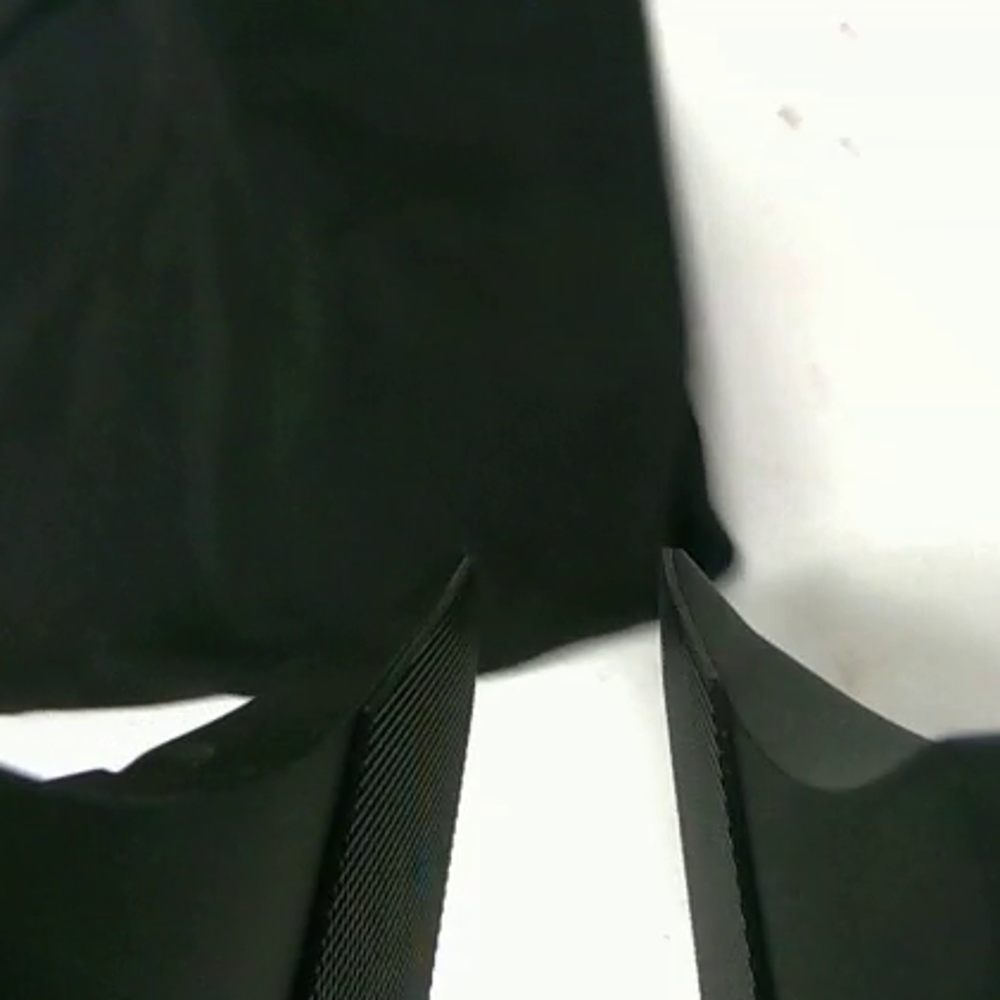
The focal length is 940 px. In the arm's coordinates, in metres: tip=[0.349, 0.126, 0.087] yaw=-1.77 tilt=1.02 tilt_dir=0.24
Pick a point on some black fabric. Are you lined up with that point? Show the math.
Black fabric: at (269, 188)
Going straight down, the gripper lands at: (752, 541)
Offset right in the image ≈ -0.151 m
Offset up in the image ≈ 0.102 m
Image right, in the arm's axes = (cos(yaw), sin(yaw)) = (cos(-1.77), sin(-1.77)) = (-0.198, -0.980)
Image up, in the arm's axes = (-sin(yaw), cos(yaw)) = (0.980, -0.198)
Move = offset right × image right + offset up × image up = -0.151 × (-0.198, -0.980) + 0.102 × (0.980, -0.198) = (0.130, 0.128) m
New position = tip + move = (0.349, 0.126) + (0.130, 0.128) = (0.479, 0.254) m
Length of the move = √(0.130² + 0.128²) = 0.182 m
Lined up (within 0.02 m)? 0.182 ≥ 0.02, so no
